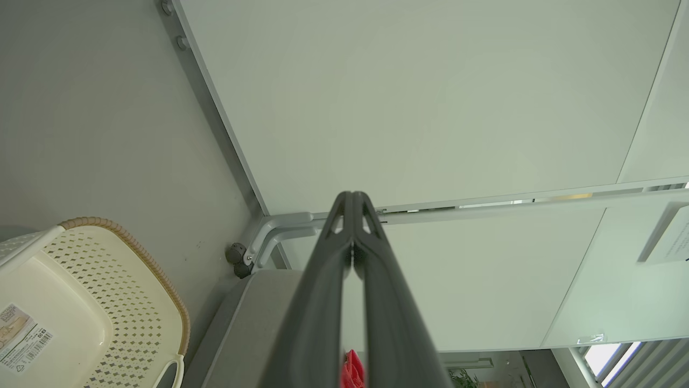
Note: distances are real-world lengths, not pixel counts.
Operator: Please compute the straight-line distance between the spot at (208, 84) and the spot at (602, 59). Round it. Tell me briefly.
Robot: About 38 inches.
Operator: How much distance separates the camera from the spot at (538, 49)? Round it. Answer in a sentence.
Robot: It's 23 inches away.
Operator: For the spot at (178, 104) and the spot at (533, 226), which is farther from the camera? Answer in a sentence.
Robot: The spot at (533, 226) is more distant.
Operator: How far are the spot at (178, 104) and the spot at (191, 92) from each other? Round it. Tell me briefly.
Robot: Roughly 3 inches in a straight line.
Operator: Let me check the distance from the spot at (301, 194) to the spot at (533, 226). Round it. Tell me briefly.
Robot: Roughly 31 inches.
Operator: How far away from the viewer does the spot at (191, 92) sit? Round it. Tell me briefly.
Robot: Around 28 inches.
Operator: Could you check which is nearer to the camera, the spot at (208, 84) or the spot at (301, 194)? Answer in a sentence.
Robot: The spot at (208, 84) is the nearer one.
